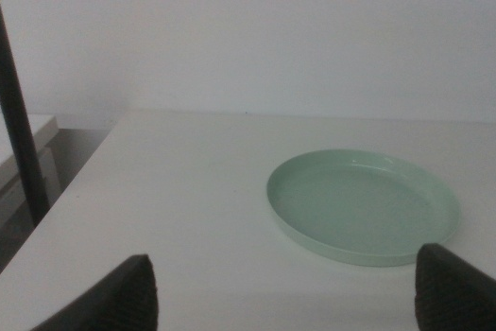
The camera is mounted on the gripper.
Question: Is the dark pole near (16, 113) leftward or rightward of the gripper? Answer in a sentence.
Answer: In the photo, the dark pole near (16, 113) is found to the left of the gripper.

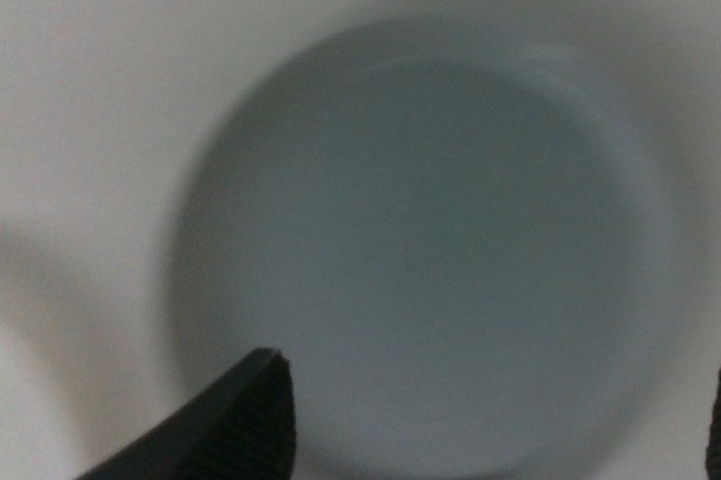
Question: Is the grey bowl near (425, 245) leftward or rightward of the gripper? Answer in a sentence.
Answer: In the photo, the grey bowl near (425, 245) is found to the left of the gripper.

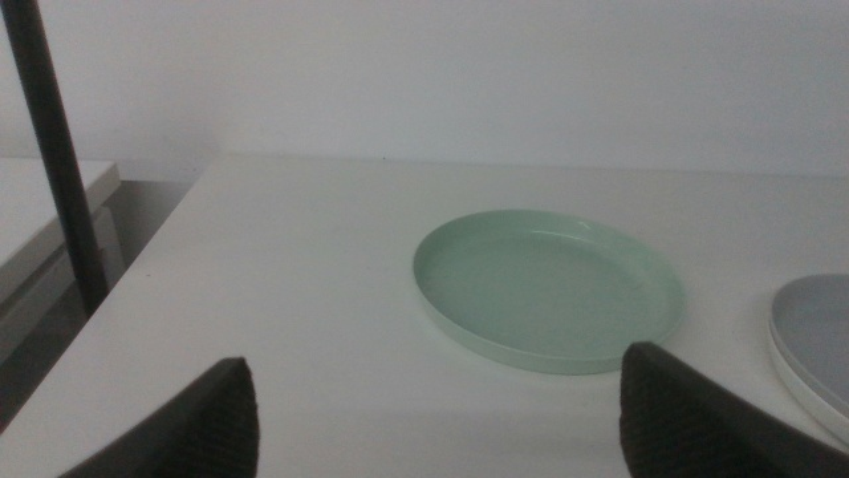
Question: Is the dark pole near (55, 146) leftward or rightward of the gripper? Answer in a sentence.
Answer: In the photo, the dark pole near (55, 146) is found to the left of the gripper.

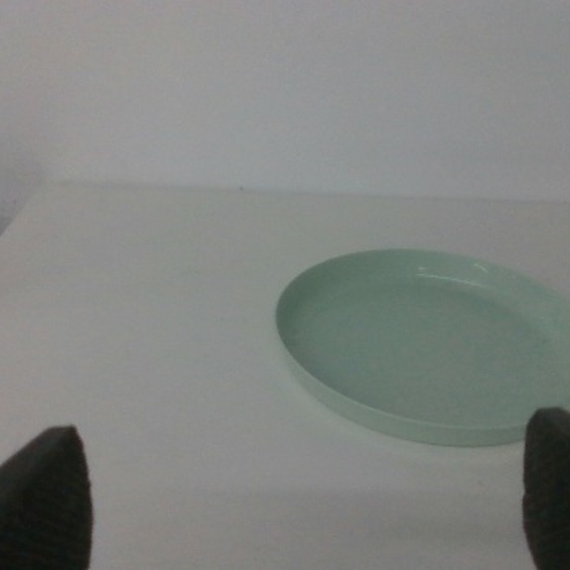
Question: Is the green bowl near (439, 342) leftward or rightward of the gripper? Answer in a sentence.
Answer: In the photo, the green bowl near (439, 342) is found to the right of the gripper.

